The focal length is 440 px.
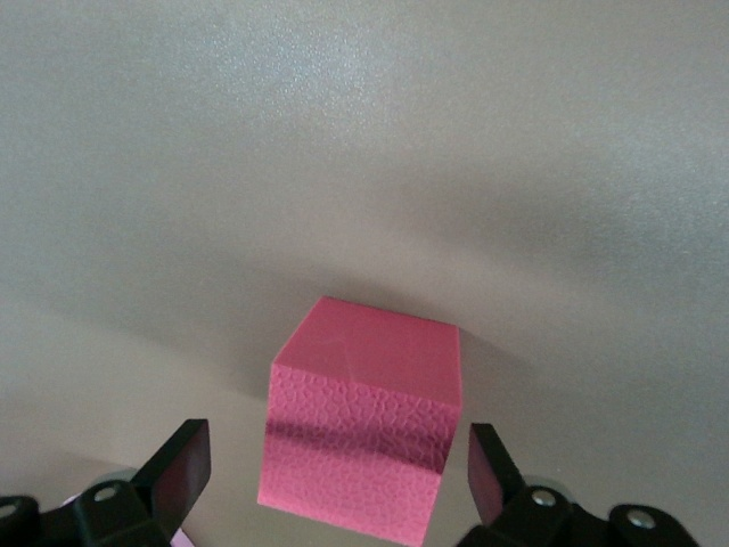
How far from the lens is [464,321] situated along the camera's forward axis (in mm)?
185

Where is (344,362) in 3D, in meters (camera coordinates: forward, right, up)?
(0.145, -0.008, -0.028)

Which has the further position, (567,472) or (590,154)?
(567,472)

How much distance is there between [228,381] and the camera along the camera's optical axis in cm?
21.5

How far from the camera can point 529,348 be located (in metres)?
0.18

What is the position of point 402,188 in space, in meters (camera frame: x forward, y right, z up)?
(0.172, 0.013, 0.035)

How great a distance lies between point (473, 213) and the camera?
171 mm

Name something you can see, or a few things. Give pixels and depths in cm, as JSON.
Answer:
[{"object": "red block", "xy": [365, 440], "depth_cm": 14.0}]

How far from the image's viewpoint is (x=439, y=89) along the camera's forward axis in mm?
159

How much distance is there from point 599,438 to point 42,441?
29.4cm

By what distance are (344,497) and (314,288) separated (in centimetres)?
8.3

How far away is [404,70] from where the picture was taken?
15.9cm

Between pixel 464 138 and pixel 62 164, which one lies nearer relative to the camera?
pixel 464 138

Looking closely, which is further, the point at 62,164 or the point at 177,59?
the point at 62,164

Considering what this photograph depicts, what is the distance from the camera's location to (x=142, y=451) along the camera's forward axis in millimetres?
240

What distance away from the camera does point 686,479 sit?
18.8 centimetres

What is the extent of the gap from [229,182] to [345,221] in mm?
52

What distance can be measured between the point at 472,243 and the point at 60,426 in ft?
0.80
